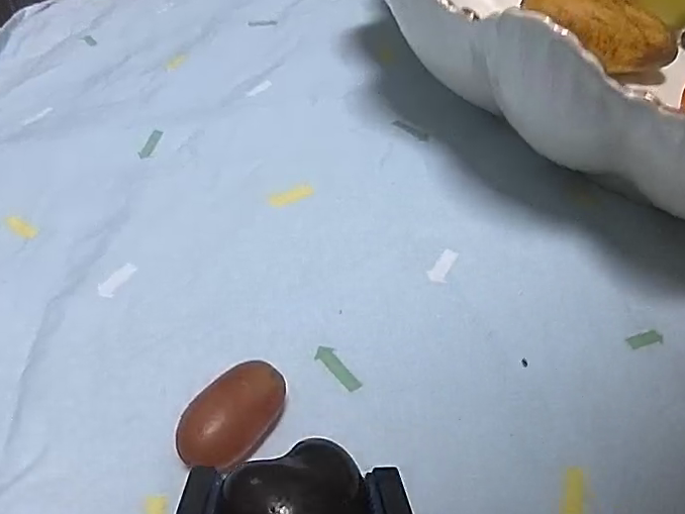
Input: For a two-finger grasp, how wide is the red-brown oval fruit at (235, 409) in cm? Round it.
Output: 2 centimeters
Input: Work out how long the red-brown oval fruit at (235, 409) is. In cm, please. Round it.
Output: 3 centimeters
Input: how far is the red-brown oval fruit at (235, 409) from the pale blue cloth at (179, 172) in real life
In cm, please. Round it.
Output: 11 centimeters
